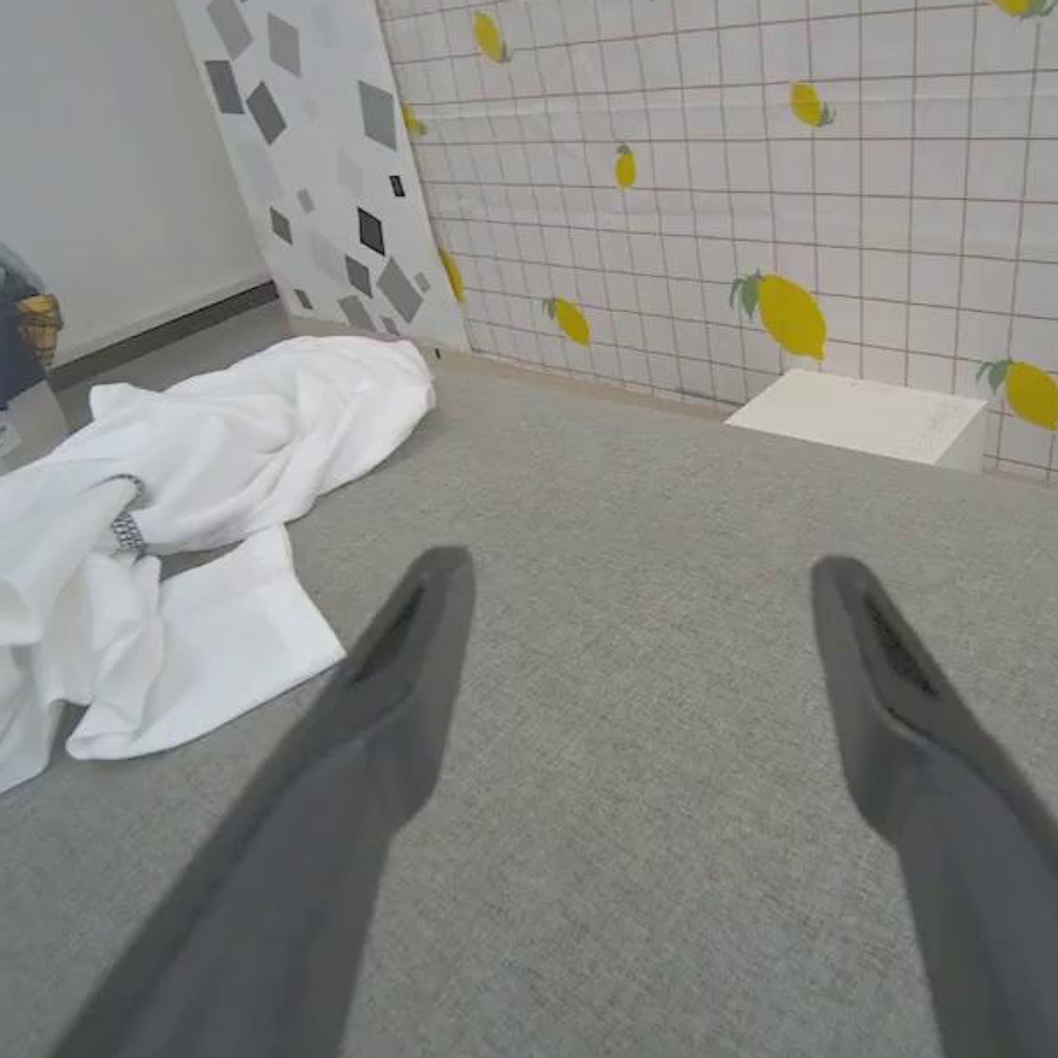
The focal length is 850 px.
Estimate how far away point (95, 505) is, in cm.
31.7
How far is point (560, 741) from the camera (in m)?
0.244
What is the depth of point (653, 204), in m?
0.972
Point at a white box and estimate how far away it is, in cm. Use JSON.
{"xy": [905, 424], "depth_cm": 81.9}
